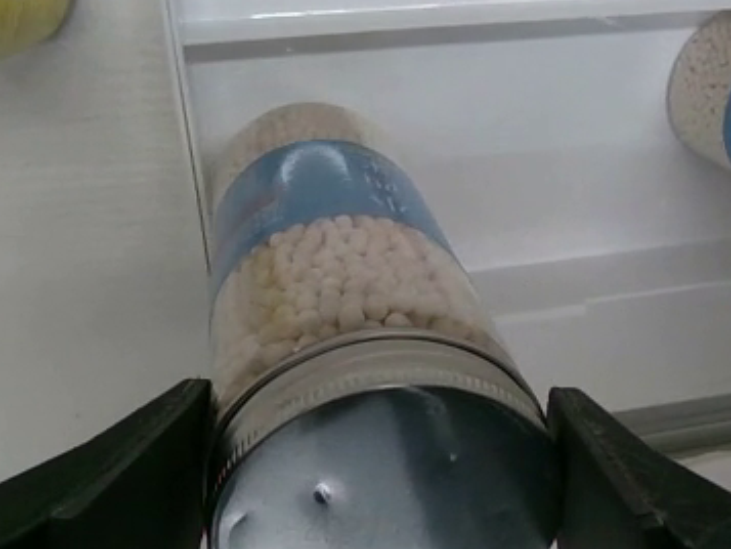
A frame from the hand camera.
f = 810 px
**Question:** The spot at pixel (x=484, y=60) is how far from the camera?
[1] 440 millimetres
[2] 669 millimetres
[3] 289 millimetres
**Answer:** 3

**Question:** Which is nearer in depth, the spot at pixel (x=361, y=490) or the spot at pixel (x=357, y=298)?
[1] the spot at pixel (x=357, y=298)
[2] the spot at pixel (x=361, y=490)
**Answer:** 2

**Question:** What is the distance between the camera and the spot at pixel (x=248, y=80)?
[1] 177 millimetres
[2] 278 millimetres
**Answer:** 2

